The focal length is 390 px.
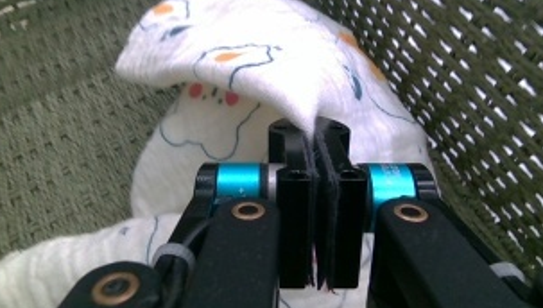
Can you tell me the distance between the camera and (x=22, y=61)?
0.833ft

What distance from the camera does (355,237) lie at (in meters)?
0.08

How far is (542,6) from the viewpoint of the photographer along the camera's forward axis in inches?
5.23

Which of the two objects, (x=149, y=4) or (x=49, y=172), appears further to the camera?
(x=149, y=4)

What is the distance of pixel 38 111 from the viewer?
23.8 cm

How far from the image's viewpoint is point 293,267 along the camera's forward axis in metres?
0.08

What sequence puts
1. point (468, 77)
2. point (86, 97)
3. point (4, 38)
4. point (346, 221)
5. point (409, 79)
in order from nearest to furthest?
point (346, 221) → point (468, 77) → point (409, 79) → point (86, 97) → point (4, 38)

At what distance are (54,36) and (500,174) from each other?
28.6 centimetres

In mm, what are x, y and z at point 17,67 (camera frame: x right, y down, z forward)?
(-169, -58, 252)

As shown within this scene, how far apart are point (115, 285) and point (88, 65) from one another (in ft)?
0.77

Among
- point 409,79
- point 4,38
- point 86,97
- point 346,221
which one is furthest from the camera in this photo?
point 4,38

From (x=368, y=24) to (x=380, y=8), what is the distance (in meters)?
0.02

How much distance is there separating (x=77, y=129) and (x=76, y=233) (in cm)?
6.4

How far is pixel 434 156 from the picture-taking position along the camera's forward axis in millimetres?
226

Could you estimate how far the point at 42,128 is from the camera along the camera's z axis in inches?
9.22

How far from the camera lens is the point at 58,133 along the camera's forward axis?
0.761 feet

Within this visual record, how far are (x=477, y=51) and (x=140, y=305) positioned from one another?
17.0 cm

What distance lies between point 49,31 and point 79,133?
0.290 feet

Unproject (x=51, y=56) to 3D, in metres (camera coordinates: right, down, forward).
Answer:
(-0.148, -0.066, 0.255)

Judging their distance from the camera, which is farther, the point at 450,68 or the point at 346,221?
the point at 450,68

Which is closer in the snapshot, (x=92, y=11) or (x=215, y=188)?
(x=215, y=188)

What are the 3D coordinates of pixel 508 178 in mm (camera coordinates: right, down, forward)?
(113, 11, 187)

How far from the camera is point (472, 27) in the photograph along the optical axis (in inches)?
6.41
